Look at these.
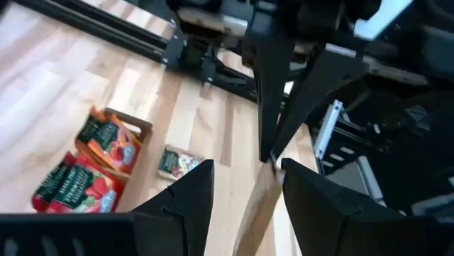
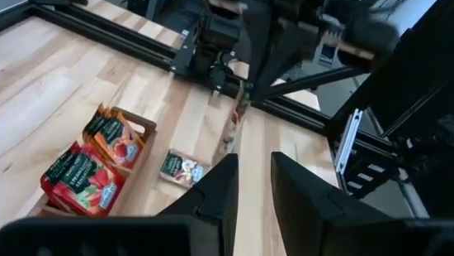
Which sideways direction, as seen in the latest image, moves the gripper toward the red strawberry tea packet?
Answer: left
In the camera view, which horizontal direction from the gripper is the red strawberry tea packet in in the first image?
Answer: left
